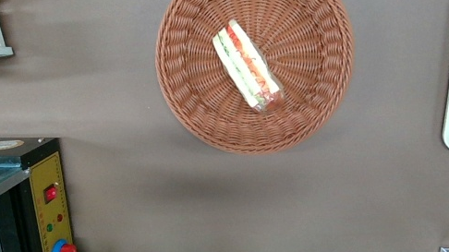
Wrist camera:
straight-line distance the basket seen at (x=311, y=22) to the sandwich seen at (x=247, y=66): 0.142 m.
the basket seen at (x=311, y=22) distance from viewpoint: 0.551 m.
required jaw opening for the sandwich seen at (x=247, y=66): 0.051 m.
